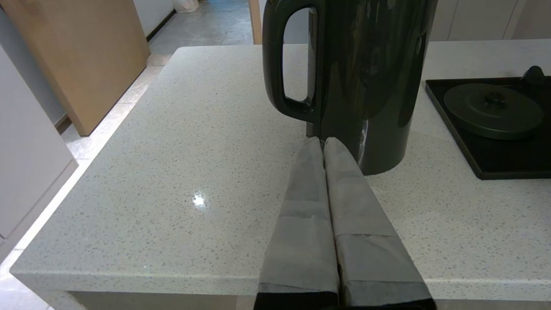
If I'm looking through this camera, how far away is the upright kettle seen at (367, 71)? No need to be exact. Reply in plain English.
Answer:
Its depth is about 334 mm.
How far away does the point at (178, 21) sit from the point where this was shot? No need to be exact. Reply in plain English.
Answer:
Its depth is about 4078 mm.
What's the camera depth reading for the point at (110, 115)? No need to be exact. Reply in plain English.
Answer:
Its depth is about 2386 mm.
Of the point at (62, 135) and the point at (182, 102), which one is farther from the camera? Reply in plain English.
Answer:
The point at (62, 135) lies farther out.
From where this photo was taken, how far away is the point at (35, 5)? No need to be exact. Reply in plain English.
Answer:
Its depth is about 1781 mm.
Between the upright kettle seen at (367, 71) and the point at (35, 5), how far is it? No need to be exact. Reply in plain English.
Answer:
Around 2082 mm, point to point.
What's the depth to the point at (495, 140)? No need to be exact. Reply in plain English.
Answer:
I'd estimate 445 mm.
